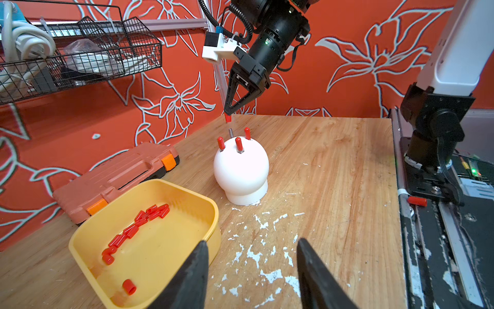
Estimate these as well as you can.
Along the gripper's own up/down axis, how far is the yellow tray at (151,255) from the gripper's pointing line? A rough figure will do. Say it as you would aloud.

down by twenty-one centimetres

At what distance from the camera does the yellow tray appear? A rough figure will do. Say it as you would aloud.

thirty centimetres

Is the tiny red plastic tube sleeve at (417,201) inside 20 centimetres of the manipulator's finger tips? Return a boolean.

false

How far do I need to slide sideways to line up with the yellow tray? A rough figure will do. Say it as you would aloud.

left by seventeen centimetres

